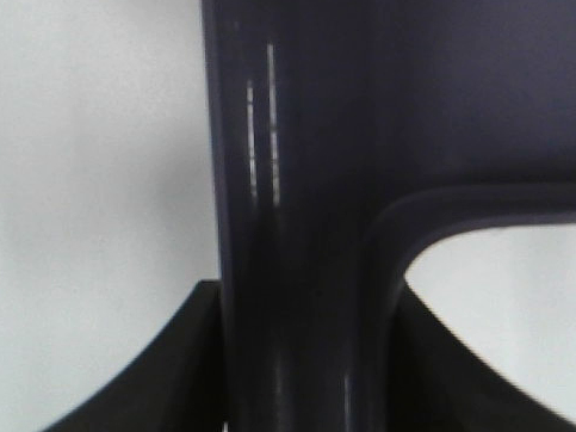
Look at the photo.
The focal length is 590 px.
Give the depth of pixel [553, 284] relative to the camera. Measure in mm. Somewhere near 205 mm.
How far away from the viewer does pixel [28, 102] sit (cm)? 17.0 cm or so.
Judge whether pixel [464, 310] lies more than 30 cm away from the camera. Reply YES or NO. NO
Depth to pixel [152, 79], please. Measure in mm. 172 mm from the camera.
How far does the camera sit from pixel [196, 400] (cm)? Close to 8.9 cm.
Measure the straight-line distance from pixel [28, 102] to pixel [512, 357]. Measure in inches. Looks like 7.1 in.
